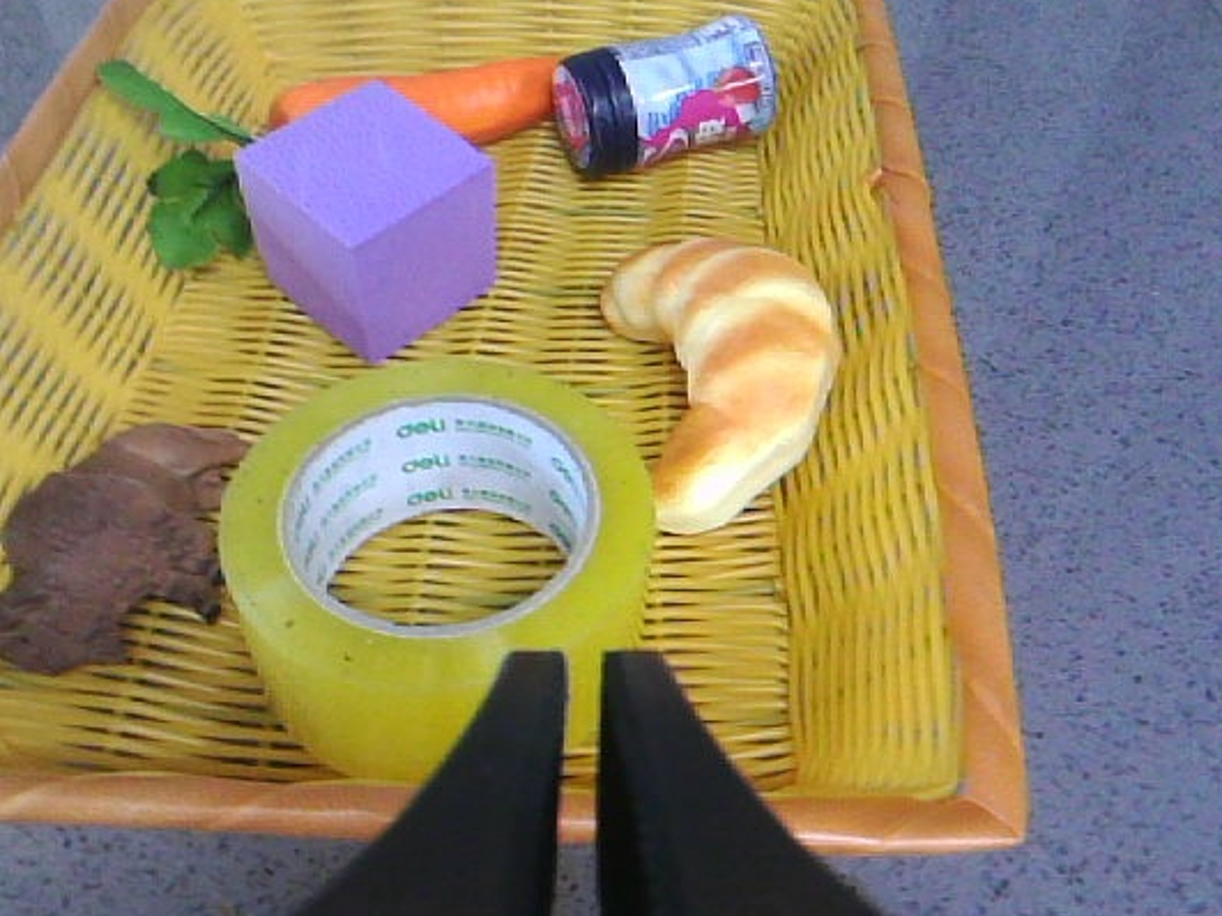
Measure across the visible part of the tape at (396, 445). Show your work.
True span ≈ 10.3 cm
Edges: (237, 610), (653, 517)
Span in the image = √((653 − 237)² + (610 − 517)²) = 426 px
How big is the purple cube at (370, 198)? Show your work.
True span ≈ 8.0 cm
Edges: (322, 106), (435, 324)
Span in the image = √((435 − 322)² + (324 − 106)²) = 246 px
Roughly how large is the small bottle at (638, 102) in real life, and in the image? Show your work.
True span ≈ 8.6 cm
Edges: (557, 123), (773, 68)
Span in the image = √((773 − 557)² + (123 − 68)²) = 223 px
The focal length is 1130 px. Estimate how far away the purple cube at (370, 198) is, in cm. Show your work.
Depth = focal length × true span / span in the image = 1130 × 8.0 / 246 = 36.7 cm
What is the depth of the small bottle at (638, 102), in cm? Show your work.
Depth = focal length × true span / span in the image = 1130 × 8.6 / 223 = 43.6 cm
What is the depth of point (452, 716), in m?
0.257
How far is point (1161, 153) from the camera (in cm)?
49.1
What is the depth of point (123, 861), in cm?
28.2
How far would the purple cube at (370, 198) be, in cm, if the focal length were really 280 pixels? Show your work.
Depth = focal length × true span / span in the image = 280 × 8.0 / 246 = 9.1 cm
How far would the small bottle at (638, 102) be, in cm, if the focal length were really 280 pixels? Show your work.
Depth = focal length × true span / span in the image = 280 × 8.6 / 223 = 10.8 cm
